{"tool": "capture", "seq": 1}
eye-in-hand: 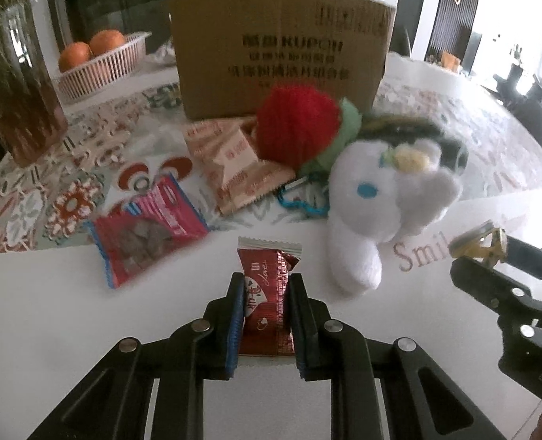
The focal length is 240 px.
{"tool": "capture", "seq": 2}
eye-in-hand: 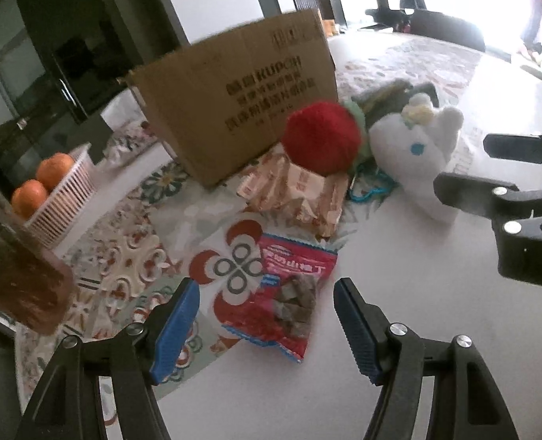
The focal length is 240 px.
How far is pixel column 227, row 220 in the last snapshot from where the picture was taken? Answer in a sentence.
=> Relative to the camera, pixel column 227, row 220 in the last snapshot sits at a depth of 23.5 cm.
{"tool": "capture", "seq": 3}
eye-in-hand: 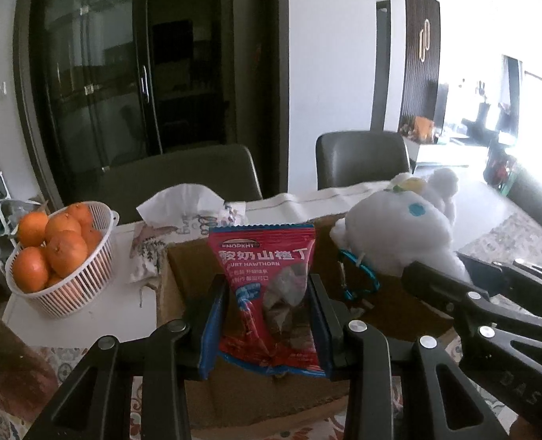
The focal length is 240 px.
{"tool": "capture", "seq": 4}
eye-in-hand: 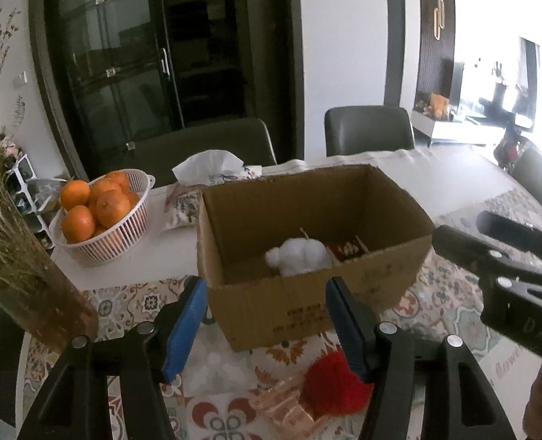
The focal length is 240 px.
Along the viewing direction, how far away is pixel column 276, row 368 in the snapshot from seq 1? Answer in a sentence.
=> Measured from the camera, pixel column 276, row 368 in the snapshot from seq 1 is 12.2 cm away.
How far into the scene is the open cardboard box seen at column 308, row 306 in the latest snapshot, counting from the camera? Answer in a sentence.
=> The camera is separated from the open cardboard box seen at column 308, row 306 in the latest snapshot by 22.3 cm.
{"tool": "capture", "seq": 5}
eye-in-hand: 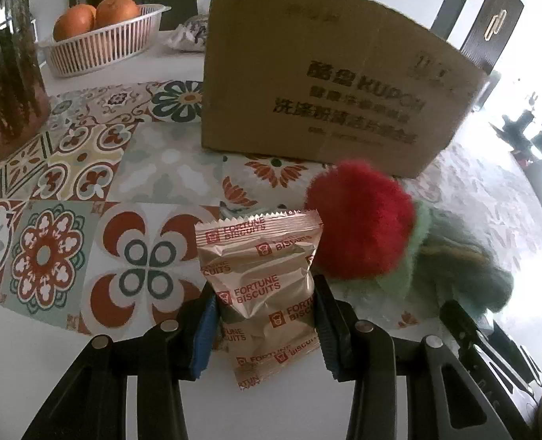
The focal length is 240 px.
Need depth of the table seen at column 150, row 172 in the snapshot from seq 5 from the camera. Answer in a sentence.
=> The range from the camera to the table seen at column 150, row 172 in the snapshot from seq 5 is 18.1 cm.
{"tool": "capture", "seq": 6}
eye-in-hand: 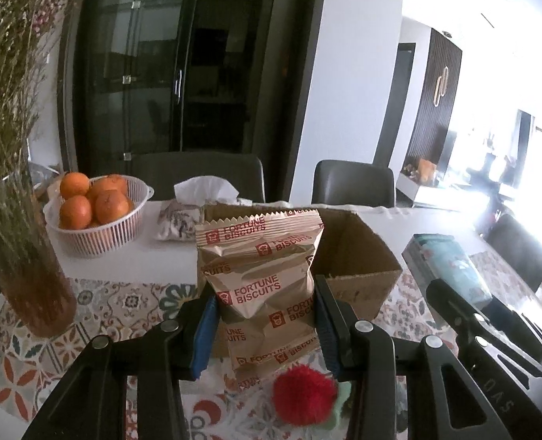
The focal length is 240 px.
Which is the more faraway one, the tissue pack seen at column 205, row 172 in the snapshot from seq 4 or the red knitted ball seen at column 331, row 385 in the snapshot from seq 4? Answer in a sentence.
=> Between the tissue pack seen at column 205, row 172 in the snapshot from seq 4 and the red knitted ball seen at column 331, row 385 in the snapshot from seq 4, the object deeper in the scene is the tissue pack.
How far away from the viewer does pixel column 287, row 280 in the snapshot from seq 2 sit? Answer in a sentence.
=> Along the camera's viewing axis, pixel column 287, row 280 in the snapshot from seq 2 is 14.9 cm out.
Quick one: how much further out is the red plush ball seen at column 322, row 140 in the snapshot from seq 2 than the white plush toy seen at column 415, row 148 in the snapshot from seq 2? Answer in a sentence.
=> The red plush ball seen at column 322, row 140 in the snapshot from seq 2 sits deeper in the scene than the white plush toy seen at column 415, row 148 in the snapshot from seq 2, by 3.1 cm.
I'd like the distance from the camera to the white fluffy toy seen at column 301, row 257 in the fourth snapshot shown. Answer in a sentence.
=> The white fluffy toy seen at column 301, row 257 in the fourth snapshot shown is at a depth of 28.4 cm.
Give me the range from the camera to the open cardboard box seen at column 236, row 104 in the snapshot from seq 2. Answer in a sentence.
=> The picture puts the open cardboard box seen at column 236, row 104 in the snapshot from seq 2 at a depth of 23.1 cm.
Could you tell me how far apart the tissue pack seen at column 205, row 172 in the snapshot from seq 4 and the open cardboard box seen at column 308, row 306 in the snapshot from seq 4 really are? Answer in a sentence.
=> The vector from the tissue pack seen at column 205, row 172 in the snapshot from seq 4 to the open cardboard box seen at column 308, row 306 in the snapshot from seq 4 has a length of 33.4 cm.
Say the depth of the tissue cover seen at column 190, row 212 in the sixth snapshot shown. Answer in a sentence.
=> The depth at the tissue cover seen at column 190, row 212 in the sixth snapshot shown is 47.8 cm.
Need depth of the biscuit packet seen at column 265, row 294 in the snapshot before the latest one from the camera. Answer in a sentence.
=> Relative to the camera, the biscuit packet seen at column 265, row 294 in the snapshot before the latest one sits at a depth of 9.9 cm.
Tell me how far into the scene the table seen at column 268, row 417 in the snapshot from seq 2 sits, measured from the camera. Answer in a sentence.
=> The table seen at column 268, row 417 in the snapshot from seq 2 appears at a camera distance of 11.5 cm.
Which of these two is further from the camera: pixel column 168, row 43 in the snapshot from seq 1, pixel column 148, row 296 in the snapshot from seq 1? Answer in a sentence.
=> Comparing pixel column 168, row 43 in the snapshot from seq 1 with pixel column 148, row 296 in the snapshot from seq 1, the object at greater depth is pixel column 168, row 43 in the snapshot from seq 1.
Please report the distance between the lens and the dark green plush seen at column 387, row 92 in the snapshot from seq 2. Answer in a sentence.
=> The range from the camera to the dark green plush seen at column 387, row 92 in the snapshot from seq 2 is 21.1 cm.
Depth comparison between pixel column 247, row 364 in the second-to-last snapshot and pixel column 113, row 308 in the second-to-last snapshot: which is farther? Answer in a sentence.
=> Checking pixel column 247, row 364 in the second-to-last snapshot against pixel column 113, row 308 in the second-to-last snapshot, the farther from the camera turns out to be pixel column 113, row 308 in the second-to-last snapshot.
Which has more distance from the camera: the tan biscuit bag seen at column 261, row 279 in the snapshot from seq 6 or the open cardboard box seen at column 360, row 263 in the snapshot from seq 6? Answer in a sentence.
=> Out of the open cardboard box seen at column 360, row 263 in the snapshot from seq 6 and the tan biscuit bag seen at column 261, row 279 in the snapshot from seq 6, the one further from the camera is the open cardboard box.
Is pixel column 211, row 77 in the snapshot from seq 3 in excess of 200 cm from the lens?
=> no
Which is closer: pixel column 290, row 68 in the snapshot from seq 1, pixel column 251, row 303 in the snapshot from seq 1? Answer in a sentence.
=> Weighing pixel column 290, row 68 in the snapshot from seq 1 against pixel column 251, row 303 in the snapshot from seq 1 for camera distance, the nearer is pixel column 251, row 303 in the snapshot from seq 1.
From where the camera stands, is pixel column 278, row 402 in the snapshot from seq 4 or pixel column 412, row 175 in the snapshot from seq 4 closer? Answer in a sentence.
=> Of the two, pixel column 278, row 402 in the snapshot from seq 4 and pixel column 412, row 175 in the snapshot from seq 4, the one nearest the camera is pixel column 278, row 402 in the snapshot from seq 4.
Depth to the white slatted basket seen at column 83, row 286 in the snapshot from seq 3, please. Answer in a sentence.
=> The depth at the white slatted basket seen at column 83, row 286 in the snapshot from seq 3 is 28.0 cm.
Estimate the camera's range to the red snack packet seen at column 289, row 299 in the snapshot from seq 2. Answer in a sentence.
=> In camera coordinates, the red snack packet seen at column 289, row 299 in the snapshot from seq 2 has a depth of 14.5 cm.
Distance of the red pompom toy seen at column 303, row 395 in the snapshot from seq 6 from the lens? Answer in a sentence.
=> The camera's distance to the red pompom toy seen at column 303, row 395 in the snapshot from seq 6 comes out to 20.5 cm.
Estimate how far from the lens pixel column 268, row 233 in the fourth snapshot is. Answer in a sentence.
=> From the lens, pixel column 268, row 233 in the fourth snapshot is about 34.6 cm away.
